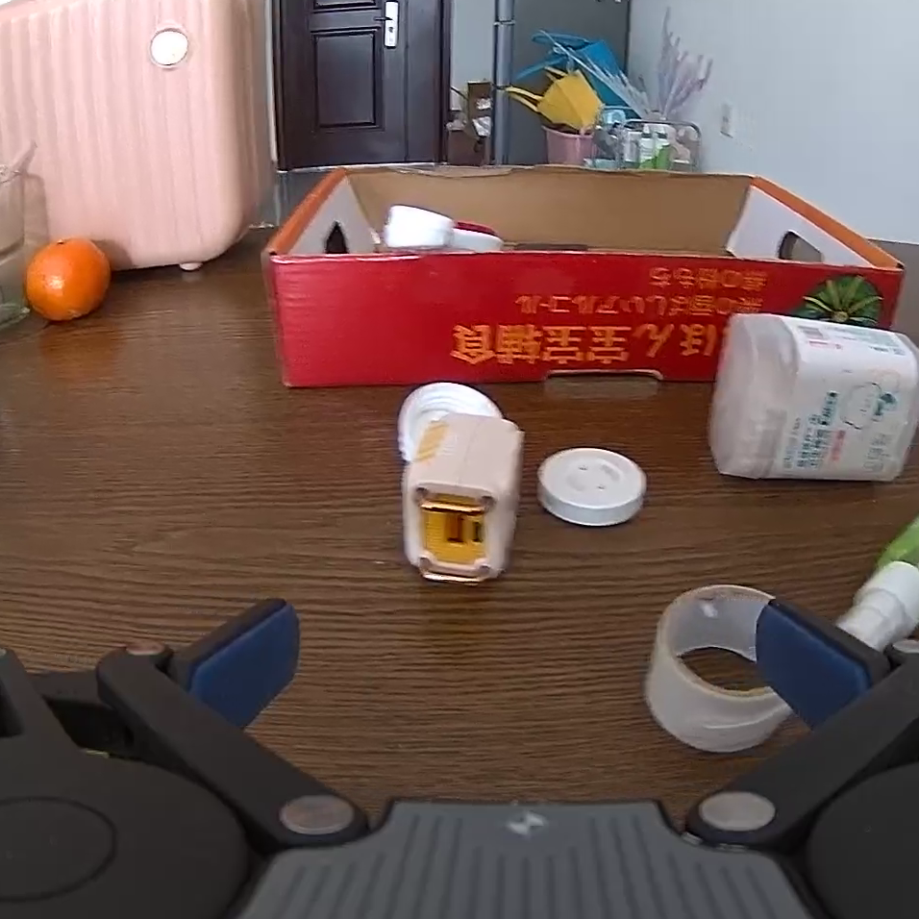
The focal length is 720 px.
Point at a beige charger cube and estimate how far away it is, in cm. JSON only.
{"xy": [466, 466], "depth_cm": 22.8}
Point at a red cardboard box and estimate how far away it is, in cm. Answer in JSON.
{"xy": [616, 271], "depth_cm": 32.6}
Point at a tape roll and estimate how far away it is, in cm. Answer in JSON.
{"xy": [712, 618], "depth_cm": 20.3}
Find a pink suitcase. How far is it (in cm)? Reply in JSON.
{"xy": [130, 71], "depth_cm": 40.4}
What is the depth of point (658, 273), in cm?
32.9
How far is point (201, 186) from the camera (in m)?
0.462
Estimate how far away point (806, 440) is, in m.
0.276
